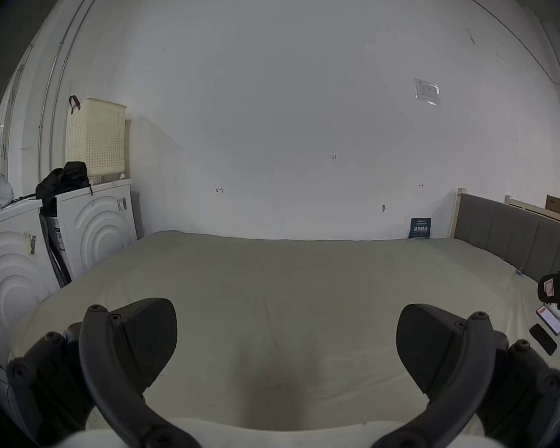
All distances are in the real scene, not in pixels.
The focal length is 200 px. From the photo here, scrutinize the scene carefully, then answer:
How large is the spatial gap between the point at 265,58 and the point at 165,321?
1.253 m

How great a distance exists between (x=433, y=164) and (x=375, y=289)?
96.8cm

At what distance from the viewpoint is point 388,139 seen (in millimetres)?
961

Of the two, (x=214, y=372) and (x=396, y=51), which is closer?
(x=214, y=372)

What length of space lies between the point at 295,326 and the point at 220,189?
86.7 cm

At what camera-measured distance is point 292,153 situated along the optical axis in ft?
3.337

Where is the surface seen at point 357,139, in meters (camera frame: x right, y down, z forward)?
(0.428, -0.467, 0.974)

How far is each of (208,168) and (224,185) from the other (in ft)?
0.449

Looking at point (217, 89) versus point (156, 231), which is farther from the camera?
point (156, 231)

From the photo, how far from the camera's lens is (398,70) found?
819mm

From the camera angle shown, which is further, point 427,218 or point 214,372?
point 427,218

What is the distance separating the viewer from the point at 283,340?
41.8cm

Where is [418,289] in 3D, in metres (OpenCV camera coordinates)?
(0.486, 0.240, 0.561)

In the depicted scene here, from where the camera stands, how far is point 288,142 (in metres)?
1.000

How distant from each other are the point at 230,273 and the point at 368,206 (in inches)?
33.27

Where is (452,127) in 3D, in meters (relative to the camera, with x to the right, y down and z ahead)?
(1.176, -0.638, 0.885)

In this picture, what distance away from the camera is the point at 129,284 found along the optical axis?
1.866 feet

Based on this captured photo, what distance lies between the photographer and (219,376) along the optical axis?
31.2cm

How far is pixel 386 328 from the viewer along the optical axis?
1.389ft

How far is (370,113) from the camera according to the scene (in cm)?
92.3

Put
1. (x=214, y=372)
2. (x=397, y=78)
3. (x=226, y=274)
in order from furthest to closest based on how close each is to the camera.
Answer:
(x=397, y=78)
(x=226, y=274)
(x=214, y=372)

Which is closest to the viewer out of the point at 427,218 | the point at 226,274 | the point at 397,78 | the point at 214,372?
the point at 214,372

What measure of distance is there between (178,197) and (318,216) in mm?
863
